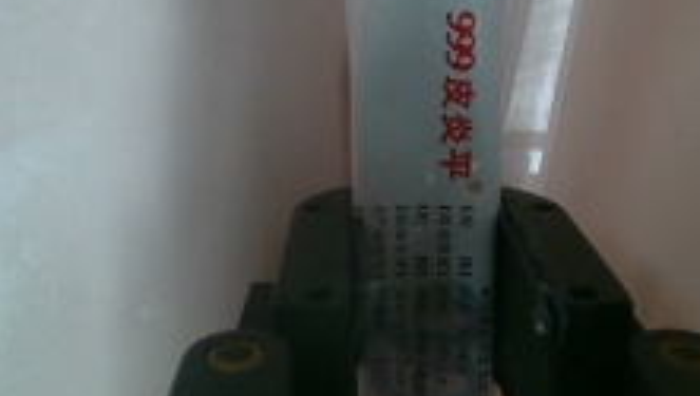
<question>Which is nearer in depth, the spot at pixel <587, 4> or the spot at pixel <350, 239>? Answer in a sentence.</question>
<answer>The spot at pixel <350, 239> is in front.</answer>
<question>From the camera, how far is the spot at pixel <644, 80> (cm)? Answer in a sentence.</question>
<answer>I'd estimate 12.0 cm.</answer>
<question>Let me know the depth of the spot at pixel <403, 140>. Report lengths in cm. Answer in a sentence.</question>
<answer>I'd say 9.1 cm.</answer>
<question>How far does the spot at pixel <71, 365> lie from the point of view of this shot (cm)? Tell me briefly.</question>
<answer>Roughly 11.8 cm.</answer>
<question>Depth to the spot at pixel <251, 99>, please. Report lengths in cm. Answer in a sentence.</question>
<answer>It's roughly 11.8 cm from the lens.</answer>
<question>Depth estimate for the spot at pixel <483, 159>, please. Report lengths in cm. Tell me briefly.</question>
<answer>Looks like 9.2 cm.</answer>
